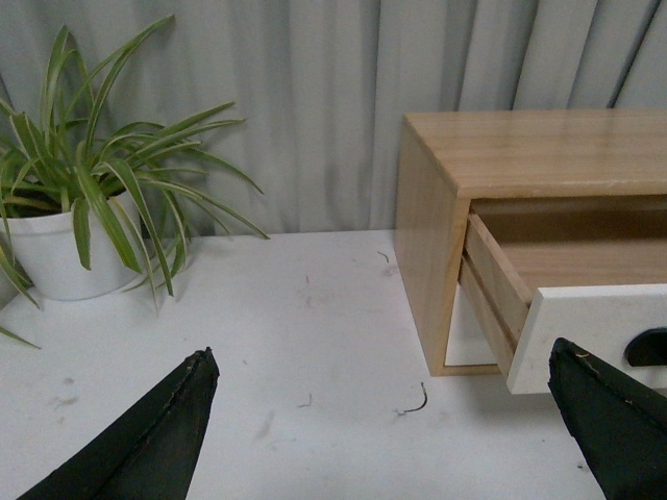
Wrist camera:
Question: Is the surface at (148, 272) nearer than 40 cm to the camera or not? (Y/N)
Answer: N.

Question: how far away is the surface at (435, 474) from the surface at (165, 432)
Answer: 32.4 cm.

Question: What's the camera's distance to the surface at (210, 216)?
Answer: 67.9 cm.

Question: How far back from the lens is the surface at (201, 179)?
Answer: 63.3 cm.

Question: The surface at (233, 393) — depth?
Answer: 41.8 cm.

